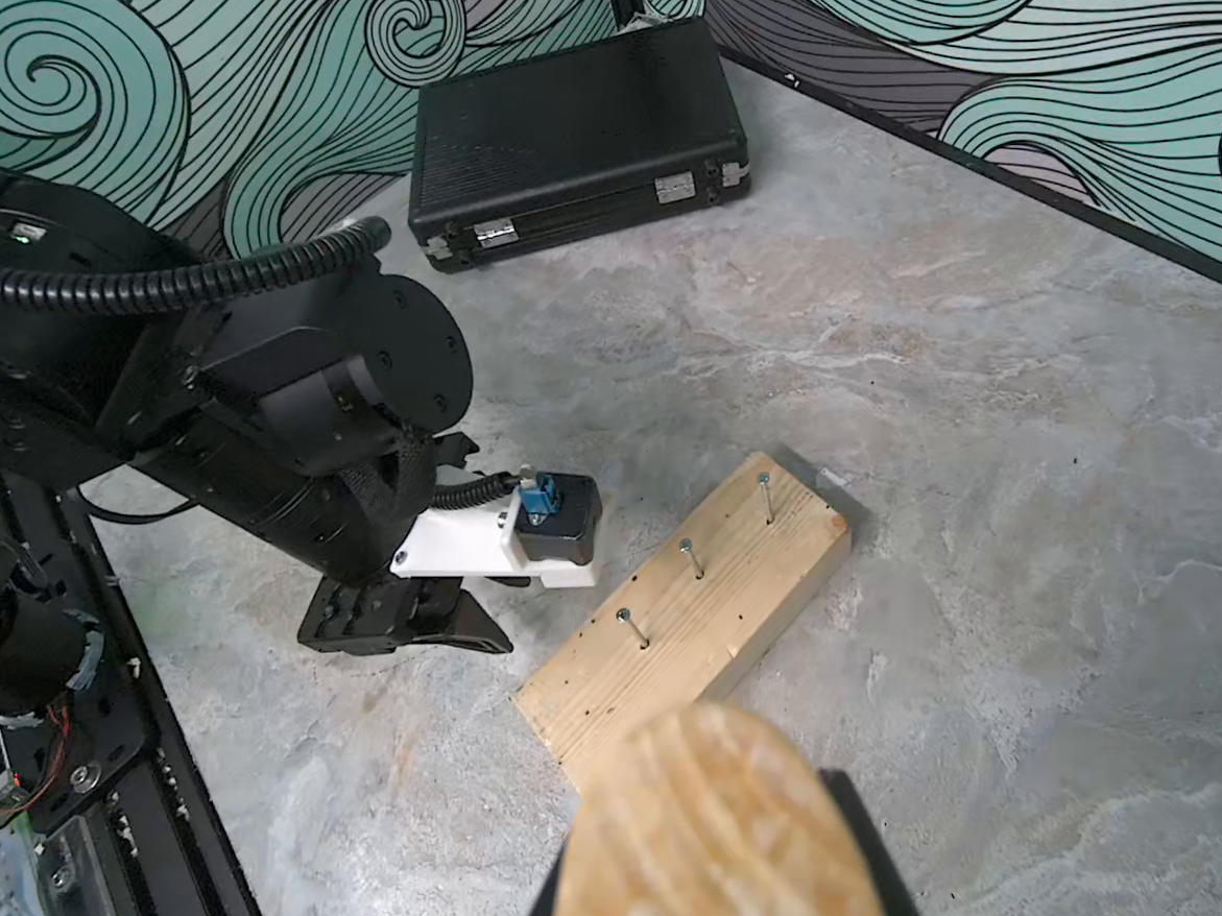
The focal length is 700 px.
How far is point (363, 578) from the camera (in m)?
0.330
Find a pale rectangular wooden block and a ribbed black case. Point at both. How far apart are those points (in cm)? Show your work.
Pale rectangular wooden block: pixel (710, 621), depth ≈ 40.4 cm
Ribbed black case: pixel (592, 139), depth ≈ 63.5 cm
Gap in the image plane ≈ 35.9 cm
Depth gap = 63.5 - 40.4 = 23.1 cm
Straight-line distance = √(gap in the image plane² + depth gap²) = √(35.9² + 23.1²) = 42.7 cm
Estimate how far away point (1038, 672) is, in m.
0.405
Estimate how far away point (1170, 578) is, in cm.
42.4
